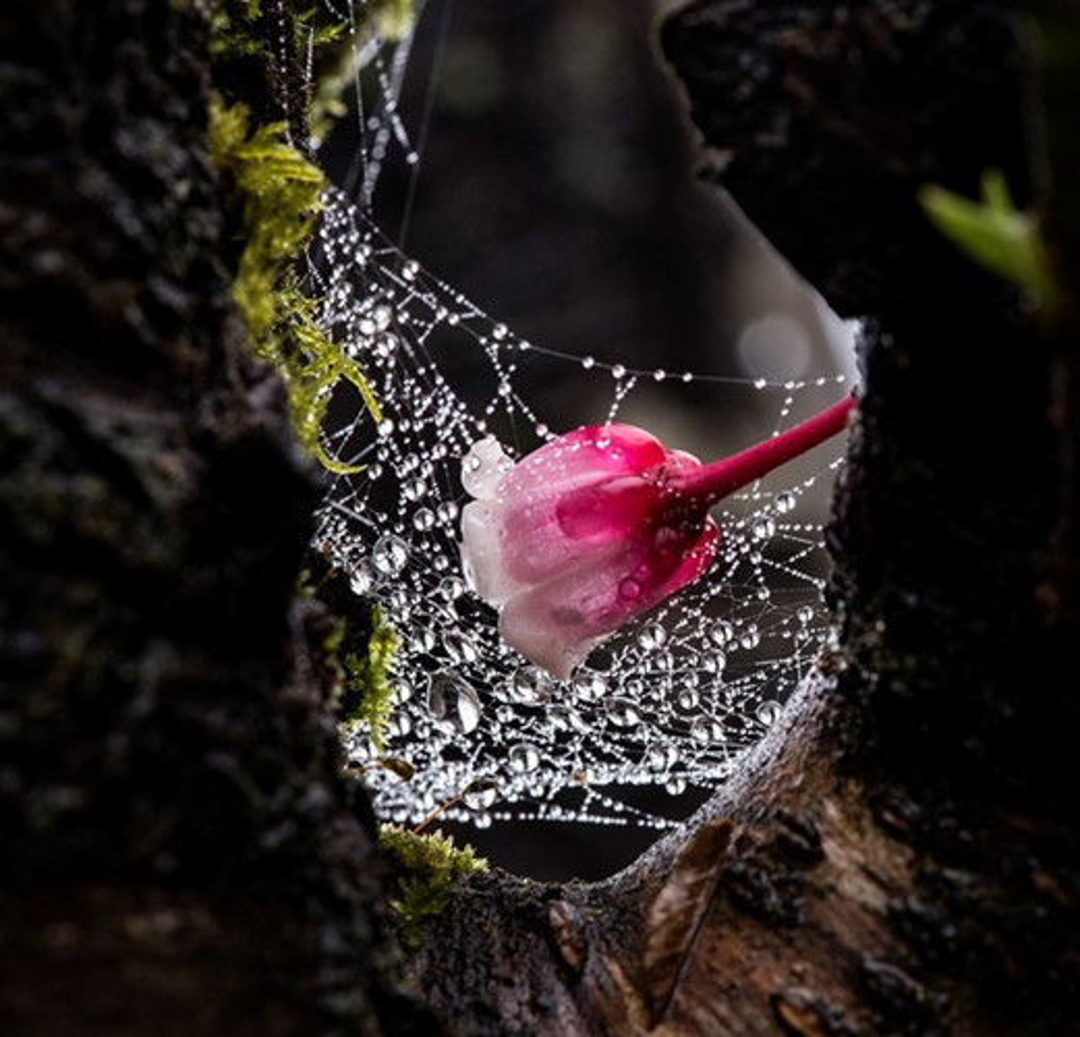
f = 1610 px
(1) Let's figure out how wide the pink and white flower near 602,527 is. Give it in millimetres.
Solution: Approx. 7 mm.
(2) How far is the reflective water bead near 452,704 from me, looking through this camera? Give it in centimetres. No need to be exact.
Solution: Approx. 7 cm.
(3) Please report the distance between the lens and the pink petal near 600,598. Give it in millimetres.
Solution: Approx. 60 mm.
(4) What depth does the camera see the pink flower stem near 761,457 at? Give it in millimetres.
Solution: Approx. 61 mm.
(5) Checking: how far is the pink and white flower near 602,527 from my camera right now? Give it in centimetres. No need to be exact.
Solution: Approx. 6 cm.
